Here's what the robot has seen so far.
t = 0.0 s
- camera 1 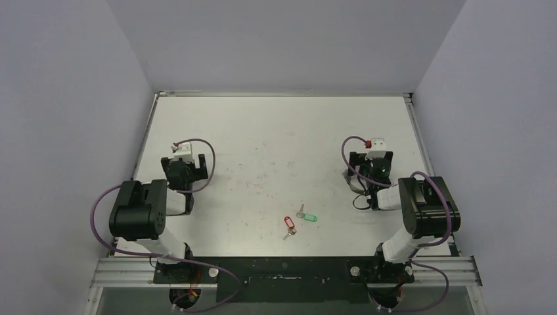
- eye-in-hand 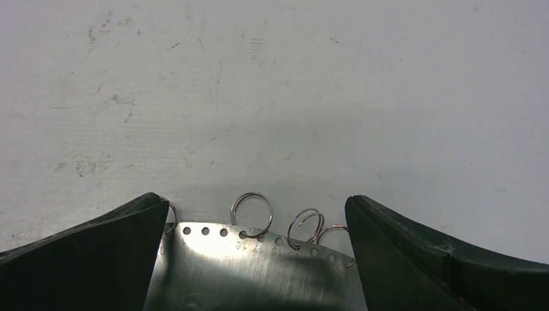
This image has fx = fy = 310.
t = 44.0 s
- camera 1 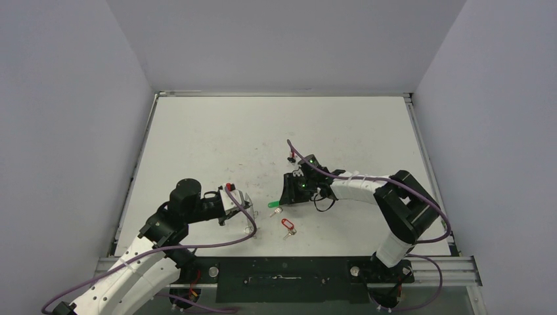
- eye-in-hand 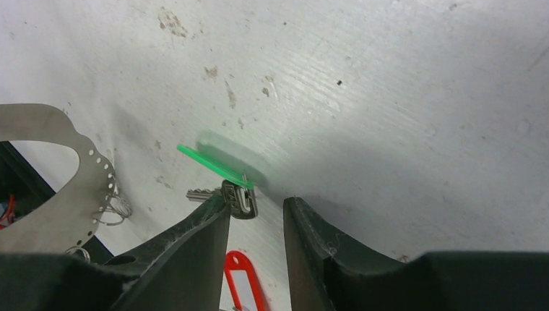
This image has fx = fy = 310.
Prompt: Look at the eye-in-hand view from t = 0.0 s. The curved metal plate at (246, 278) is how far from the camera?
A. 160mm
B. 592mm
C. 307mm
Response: A. 160mm

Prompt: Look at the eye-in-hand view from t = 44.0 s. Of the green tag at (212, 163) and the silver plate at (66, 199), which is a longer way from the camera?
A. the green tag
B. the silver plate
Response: B. the silver plate

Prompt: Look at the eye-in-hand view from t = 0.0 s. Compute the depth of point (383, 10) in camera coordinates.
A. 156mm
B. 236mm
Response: B. 236mm

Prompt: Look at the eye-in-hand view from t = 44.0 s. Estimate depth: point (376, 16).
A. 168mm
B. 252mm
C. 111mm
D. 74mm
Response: C. 111mm

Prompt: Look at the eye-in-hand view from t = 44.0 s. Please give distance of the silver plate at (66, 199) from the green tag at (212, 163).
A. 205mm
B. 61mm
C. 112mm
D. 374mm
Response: C. 112mm

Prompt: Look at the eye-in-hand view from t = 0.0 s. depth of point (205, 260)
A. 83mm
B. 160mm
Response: B. 160mm

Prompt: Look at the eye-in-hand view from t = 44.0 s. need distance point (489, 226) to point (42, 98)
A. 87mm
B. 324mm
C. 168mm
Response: B. 324mm

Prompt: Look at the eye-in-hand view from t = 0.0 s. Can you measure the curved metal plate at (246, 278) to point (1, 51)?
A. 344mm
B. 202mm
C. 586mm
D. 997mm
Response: B. 202mm

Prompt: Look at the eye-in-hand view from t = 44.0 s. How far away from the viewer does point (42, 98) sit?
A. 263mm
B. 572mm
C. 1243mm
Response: A. 263mm

